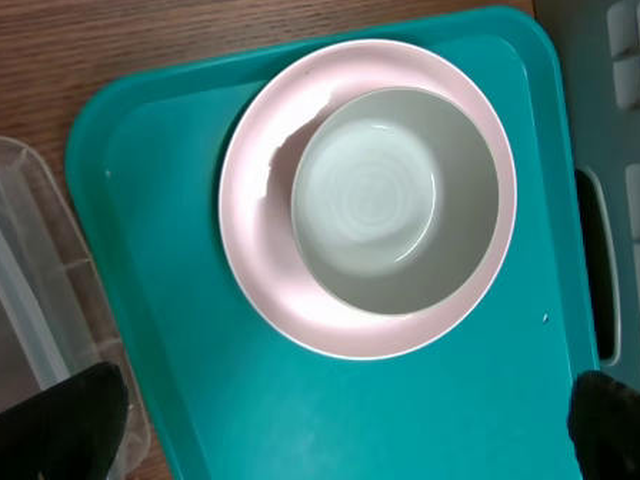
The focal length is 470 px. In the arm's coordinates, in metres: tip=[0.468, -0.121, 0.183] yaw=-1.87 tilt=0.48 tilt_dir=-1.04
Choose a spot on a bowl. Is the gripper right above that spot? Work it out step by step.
Bowl: at (395, 193)
Spot straight below the gripper: (245, 252)
Offset right in the image ~ 0.095 m
Offset up in the image ~ 0.031 m
Image right, in the arm's axes = (cos(yaw), sin(yaw)) = (cos(-1.87), sin(-1.87)) = (-0.295, -0.956)
Image up, in the arm's axes = (-sin(yaw), cos(yaw)) = (0.956, -0.295)
Move = offset right * image right + offset up * image up = 0.095 * (-0.295, -0.956) + 0.031 * (0.956, -0.295) = (0.002, -0.100) m
New position = tip + move = (0.468, -0.121) + (0.002, -0.100) = (0.470, -0.221) m
Distance to move = sqrt(0.002**2 + (-0.100)**2) = 0.100 m
Lined up (within 0.02 m)? 0.100 >= 0.02, so no
